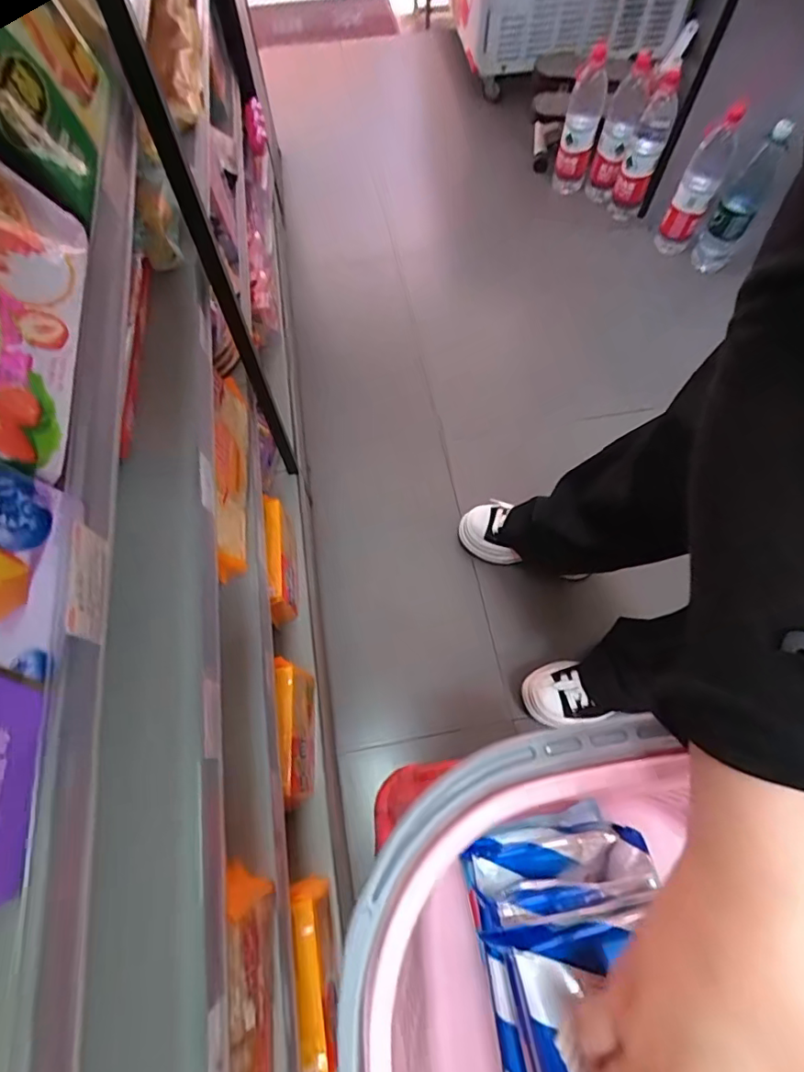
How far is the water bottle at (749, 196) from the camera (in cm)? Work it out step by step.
Edge pixels: (790, 119), (699, 271)
Real span ≈ 42.4 cm
Span in pixels = sqrt((790 - 699)^2 + (271 - 119)^2) = 177 px
Focal length ≈ 520 px
Depth = focal length * real span / span in pixels = 520 * 42.4 / 177 = 124.6 cm
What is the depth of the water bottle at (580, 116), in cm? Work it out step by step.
Edge pixels: (603, 40), (562, 194)
Real span ≈ 42.5 cm
Span in pixels = sqrt((603 - 562)^2 + (194 - 40)^2) = 159 px
Depth = focal length * real span / span in pixels = 520 * 42.5 / 159 = 139.0 cm
